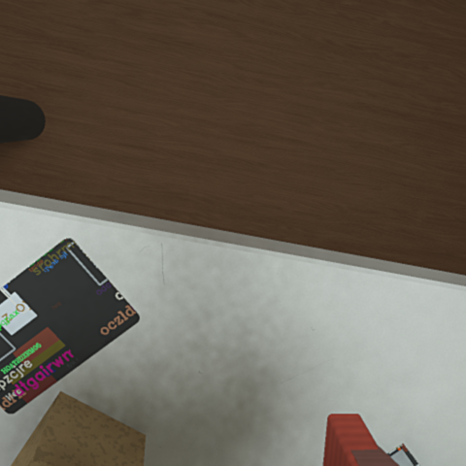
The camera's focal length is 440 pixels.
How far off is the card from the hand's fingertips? 12.8 cm away.
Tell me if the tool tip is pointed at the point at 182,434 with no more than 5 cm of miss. No.
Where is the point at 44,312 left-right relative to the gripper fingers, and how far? 6.0 cm left to line up with the point at 44,312.
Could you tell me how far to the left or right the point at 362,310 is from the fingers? From here, 9.8 cm right.
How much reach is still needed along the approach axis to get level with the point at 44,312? 10.9 cm or so.
